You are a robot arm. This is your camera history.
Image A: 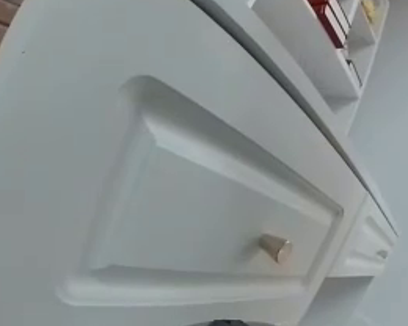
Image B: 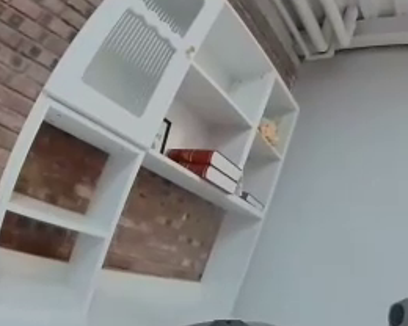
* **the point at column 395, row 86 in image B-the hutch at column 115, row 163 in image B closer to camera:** the hutch at column 115, row 163 in image B
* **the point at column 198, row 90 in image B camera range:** 88 cm
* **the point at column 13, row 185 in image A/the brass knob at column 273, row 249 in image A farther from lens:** the brass knob at column 273, row 249 in image A
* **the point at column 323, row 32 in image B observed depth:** 150 cm
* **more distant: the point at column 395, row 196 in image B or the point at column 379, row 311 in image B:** the point at column 395, row 196 in image B
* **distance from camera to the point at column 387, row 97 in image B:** 125 cm
